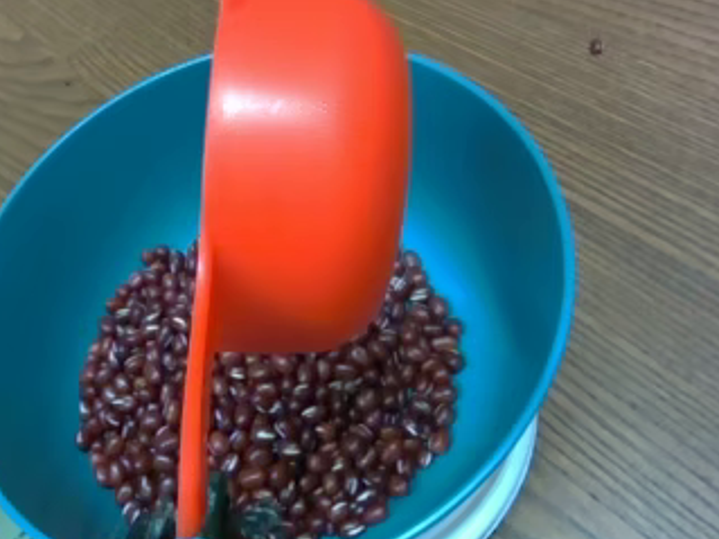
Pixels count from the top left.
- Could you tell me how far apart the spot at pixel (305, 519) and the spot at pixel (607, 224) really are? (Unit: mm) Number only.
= 172
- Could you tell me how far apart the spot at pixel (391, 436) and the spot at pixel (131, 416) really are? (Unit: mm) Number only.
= 79
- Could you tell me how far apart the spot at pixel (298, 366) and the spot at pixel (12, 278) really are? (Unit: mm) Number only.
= 95
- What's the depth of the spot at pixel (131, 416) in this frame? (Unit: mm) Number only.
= 219
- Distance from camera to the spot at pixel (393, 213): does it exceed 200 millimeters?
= no
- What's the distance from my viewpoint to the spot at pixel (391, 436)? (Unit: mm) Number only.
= 218
